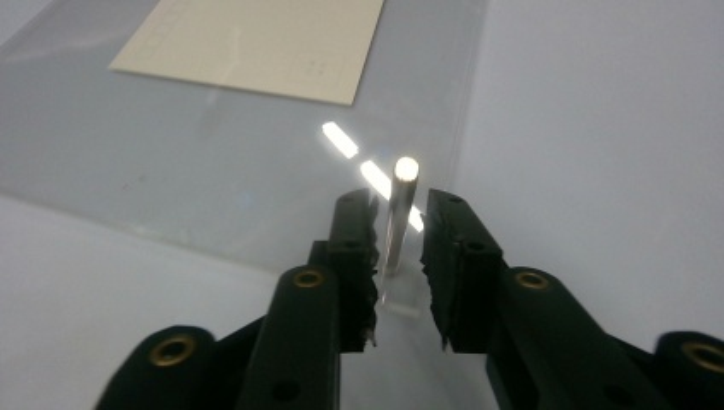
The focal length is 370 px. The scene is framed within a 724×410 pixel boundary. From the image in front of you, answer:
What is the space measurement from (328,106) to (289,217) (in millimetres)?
64

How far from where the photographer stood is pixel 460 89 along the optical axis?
0.192 m

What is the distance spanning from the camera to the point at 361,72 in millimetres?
198

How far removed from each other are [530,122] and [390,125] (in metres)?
0.069

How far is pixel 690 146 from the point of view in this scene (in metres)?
0.173

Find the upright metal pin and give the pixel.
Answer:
(397,212)

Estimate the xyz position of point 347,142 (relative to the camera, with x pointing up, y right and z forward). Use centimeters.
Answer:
(3.0, -0.7, 18.0)

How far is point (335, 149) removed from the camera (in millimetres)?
178

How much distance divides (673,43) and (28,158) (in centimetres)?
34.5

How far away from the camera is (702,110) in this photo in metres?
0.184

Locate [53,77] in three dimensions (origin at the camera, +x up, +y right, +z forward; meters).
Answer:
(0.069, -0.168, 0.201)

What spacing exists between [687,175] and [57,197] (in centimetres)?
28.7

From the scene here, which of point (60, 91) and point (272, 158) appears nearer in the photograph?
point (272, 158)

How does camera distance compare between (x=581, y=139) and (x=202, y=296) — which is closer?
(x=202, y=296)

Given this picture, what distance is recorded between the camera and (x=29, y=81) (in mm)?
200

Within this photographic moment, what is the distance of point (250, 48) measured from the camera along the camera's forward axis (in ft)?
0.684

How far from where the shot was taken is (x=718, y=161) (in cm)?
16.9
